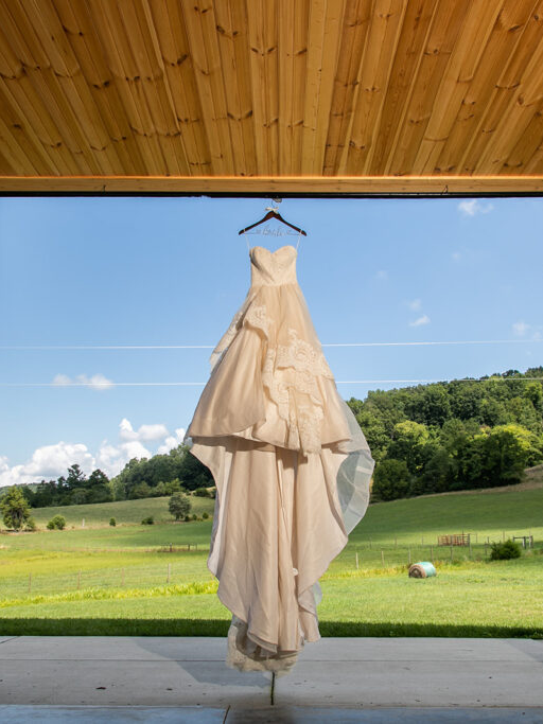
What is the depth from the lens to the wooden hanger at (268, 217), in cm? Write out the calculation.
Opposite edges: (237, 232), (307, 233)
True size across the view: about 32.3 cm
Apparent size = sqrt((307 - 237)^2 + (233 - 232)^2) = 70 px
Focal length: about 610 px
Distance from the camera = focal length * true size / apparent size = 610 * 32.3 / 70 = 281.5 cm
